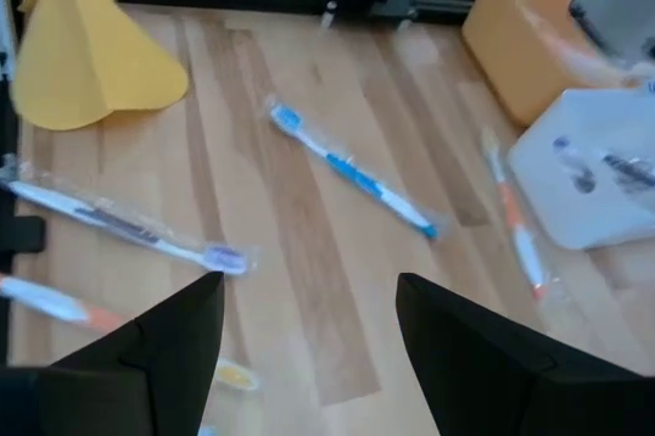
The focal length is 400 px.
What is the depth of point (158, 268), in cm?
28.0
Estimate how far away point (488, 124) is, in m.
0.446
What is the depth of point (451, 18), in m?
0.517
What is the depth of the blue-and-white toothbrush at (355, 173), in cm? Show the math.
Physical span ≈ 19.0 cm
Edges: (269, 105), (435, 236)
Apparent span = √((435 − 269)² + (236 − 105)²) = 211 px
Depth = focal length × physical span ÷ apparent span = 400 × 19.0 ÷ 211 = 36.0 cm
